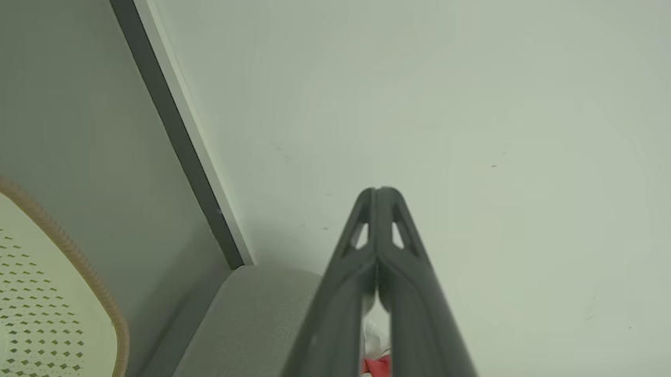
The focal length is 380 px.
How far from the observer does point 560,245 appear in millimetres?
700

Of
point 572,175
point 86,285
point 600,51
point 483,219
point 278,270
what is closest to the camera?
point 86,285

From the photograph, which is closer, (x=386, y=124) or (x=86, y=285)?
(x=86, y=285)

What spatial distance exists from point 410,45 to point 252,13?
24.3cm

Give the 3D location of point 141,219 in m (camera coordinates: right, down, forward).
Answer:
(-0.334, 0.053, 0.688)

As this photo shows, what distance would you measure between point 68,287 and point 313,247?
48.0 cm

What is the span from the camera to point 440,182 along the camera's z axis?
27.16 inches

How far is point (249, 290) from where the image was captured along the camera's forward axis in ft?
2.402

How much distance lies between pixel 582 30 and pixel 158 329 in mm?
859

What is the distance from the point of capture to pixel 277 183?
74.6 centimetres

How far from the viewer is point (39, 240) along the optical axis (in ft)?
1.207

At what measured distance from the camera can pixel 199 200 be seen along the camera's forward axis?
2.579 ft

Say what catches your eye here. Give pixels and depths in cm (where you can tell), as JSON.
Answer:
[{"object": "seat", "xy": [239, 349], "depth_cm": 62.4}, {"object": "red fabric", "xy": [376, 373]}]

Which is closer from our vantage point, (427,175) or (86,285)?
(86,285)

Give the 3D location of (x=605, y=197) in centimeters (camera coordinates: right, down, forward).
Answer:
(46.6, 1.6, 59.8)

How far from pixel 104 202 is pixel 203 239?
24.8cm

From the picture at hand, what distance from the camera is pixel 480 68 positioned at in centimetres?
56.4

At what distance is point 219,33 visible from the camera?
599 mm
